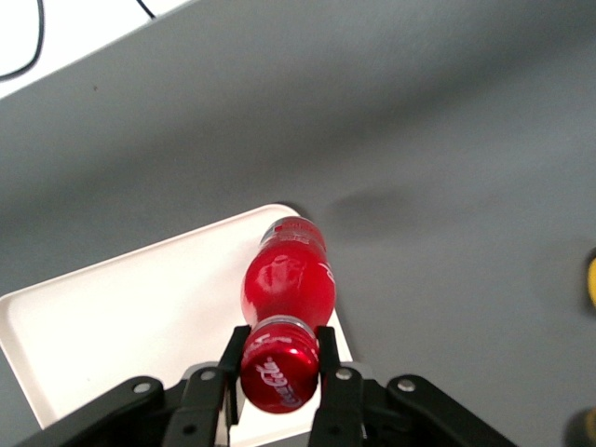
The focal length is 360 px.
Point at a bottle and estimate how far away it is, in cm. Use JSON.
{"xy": [289, 284], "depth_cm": 16.1}
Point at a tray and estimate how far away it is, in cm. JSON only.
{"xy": [154, 311], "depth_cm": 40.5}
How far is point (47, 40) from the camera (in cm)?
37.4
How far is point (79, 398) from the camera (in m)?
0.42
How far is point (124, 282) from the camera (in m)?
0.40
